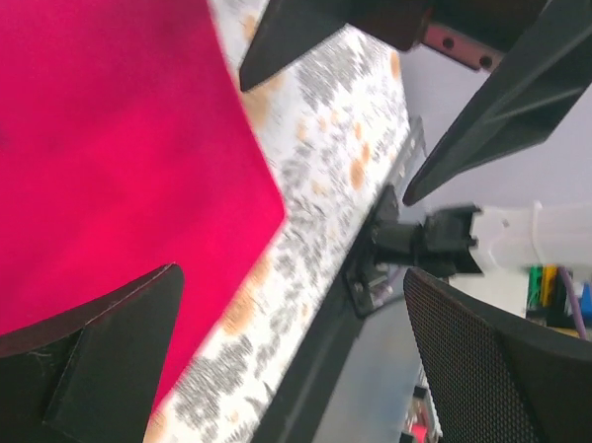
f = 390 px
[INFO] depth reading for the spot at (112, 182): 20.1 cm
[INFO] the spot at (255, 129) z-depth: 32.4 cm
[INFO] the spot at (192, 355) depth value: 25.5 cm
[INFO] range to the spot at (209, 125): 25.1 cm
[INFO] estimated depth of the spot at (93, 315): 9.2 cm
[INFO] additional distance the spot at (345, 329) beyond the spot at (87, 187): 31.2 cm
